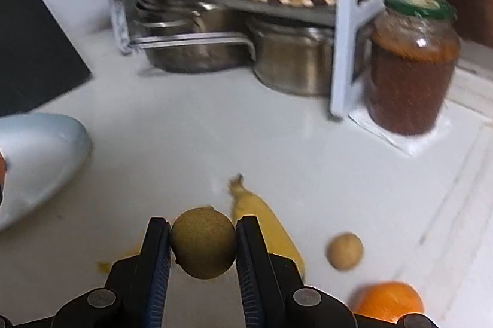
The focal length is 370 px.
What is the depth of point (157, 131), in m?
0.42
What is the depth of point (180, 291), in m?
0.24
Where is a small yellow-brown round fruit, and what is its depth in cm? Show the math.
Position in the image: (201, 236)
Edge pixels: (175, 254), (234, 230)
Size in the image = √((234 − 175)² + (254 − 230)²) = 64 px
Actual size ≈ 2.0 cm
Distance = focal length × actual size ÷ size in the image = 370 × 2.0 ÷ 64 = 11.6 cm
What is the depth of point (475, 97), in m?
0.39
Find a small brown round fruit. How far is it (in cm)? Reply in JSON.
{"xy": [344, 252], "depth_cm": 23.7}
